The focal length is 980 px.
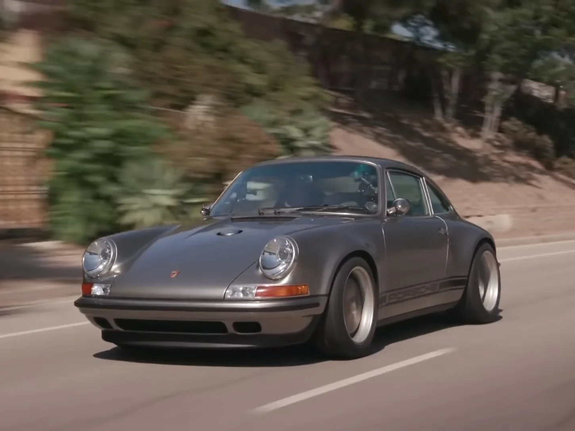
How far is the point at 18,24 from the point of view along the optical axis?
12.9 meters

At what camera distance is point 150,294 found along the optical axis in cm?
647

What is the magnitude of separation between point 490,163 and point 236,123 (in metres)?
19.5

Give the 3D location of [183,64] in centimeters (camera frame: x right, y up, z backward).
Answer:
(-204, 297, -1919)

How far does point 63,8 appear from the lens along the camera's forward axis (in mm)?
19186

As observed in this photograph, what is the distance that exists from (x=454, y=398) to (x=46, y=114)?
36.5ft

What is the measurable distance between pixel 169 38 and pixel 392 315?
43.8 ft

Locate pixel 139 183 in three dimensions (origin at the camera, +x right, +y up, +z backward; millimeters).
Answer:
(-2397, 516, -15871)

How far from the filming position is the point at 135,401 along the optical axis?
5.83m

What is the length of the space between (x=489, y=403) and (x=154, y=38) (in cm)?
1463

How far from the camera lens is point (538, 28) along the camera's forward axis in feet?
101

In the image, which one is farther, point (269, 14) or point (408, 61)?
point (408, 61)

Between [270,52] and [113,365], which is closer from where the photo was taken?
[113,365]

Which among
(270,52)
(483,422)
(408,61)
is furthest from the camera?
(408,61)

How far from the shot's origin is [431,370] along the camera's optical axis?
6895mm

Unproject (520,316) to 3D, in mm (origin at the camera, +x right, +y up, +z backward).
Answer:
(2305, -1002, -9798)

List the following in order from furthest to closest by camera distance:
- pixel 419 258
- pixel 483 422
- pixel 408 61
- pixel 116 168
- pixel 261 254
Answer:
pixel 408 61 > pixel 116 168 > pixel 419 258 > pixel 261 254 > pixel 483 422

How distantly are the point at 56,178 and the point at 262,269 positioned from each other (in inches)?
400

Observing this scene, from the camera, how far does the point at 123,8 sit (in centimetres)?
1948

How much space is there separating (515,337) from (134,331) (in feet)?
11.5

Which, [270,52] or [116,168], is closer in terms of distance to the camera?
[116,168]

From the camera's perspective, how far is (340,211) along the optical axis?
753 cm

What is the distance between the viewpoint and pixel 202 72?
19.5m
